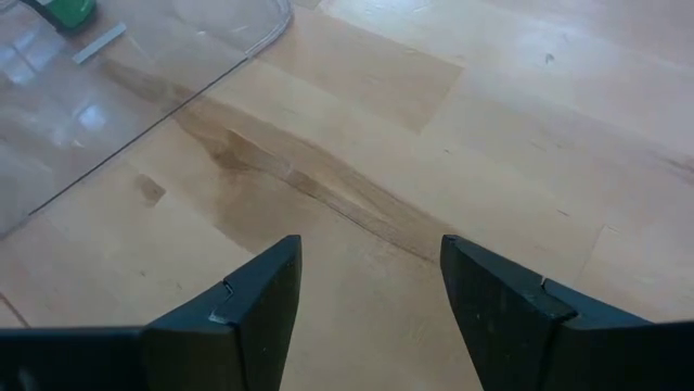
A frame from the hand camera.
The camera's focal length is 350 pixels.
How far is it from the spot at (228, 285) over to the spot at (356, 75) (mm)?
142 millimetres

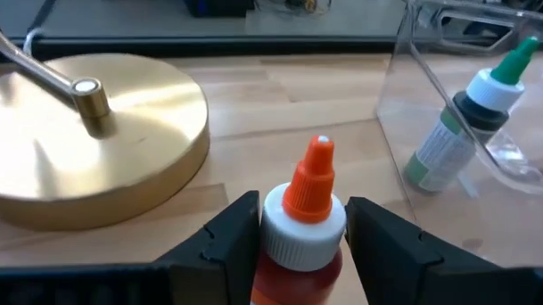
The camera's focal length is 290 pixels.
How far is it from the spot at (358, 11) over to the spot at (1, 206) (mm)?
3259 millimetres

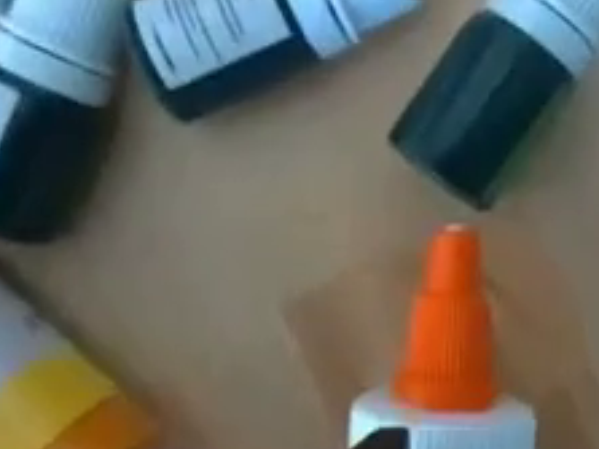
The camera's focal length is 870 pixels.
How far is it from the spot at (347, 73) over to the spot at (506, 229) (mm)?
35 millimetres

